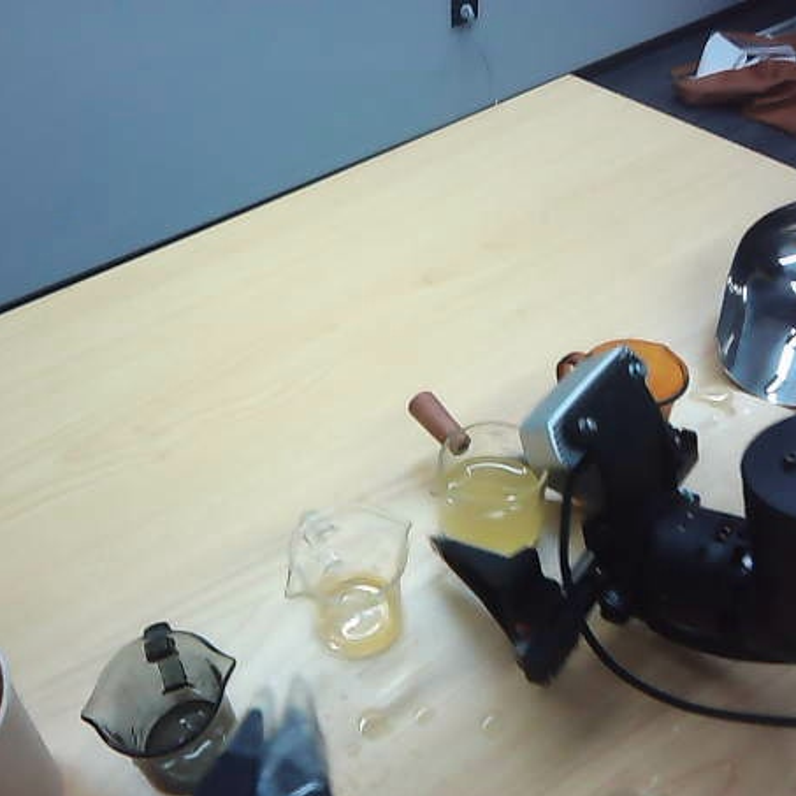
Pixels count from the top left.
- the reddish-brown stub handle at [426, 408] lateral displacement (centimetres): 5.3 to the right
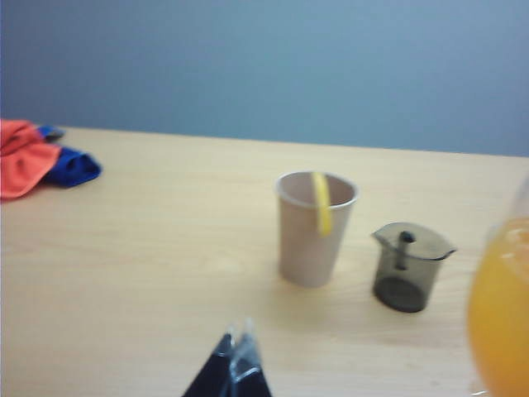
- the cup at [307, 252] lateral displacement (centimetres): 3.9 to the right
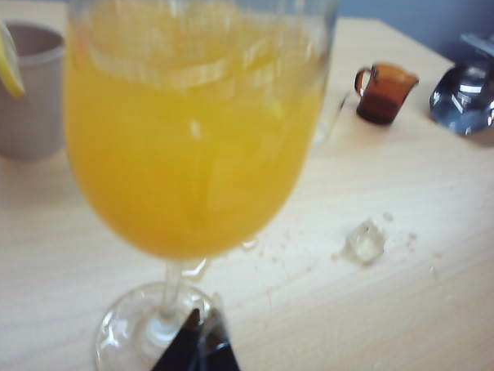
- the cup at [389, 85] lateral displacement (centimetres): 18.8 to the right
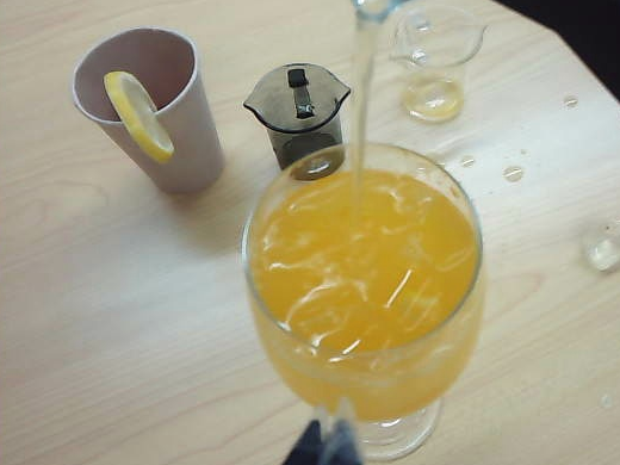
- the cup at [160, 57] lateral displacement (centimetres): 13.4 to the left
